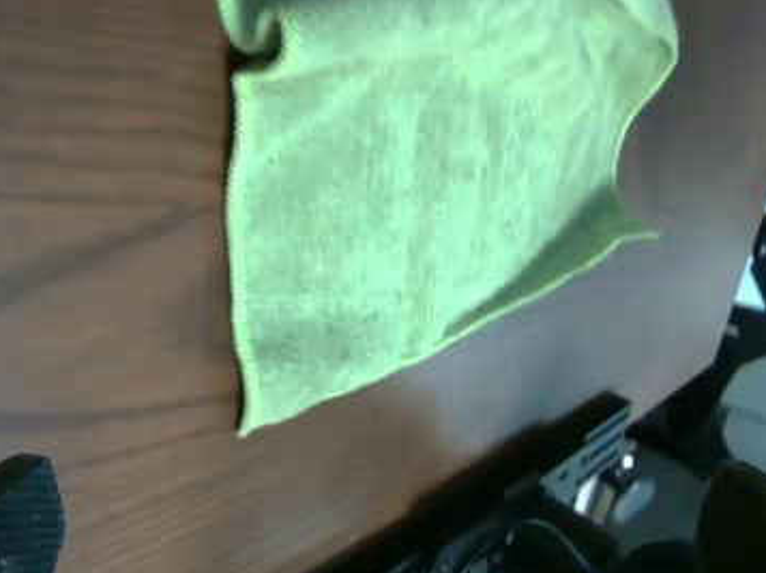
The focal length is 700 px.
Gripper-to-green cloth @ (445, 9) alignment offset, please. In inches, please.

Right 1.0 inches and up 1.6 inches

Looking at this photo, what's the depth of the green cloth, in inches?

9.5 inches

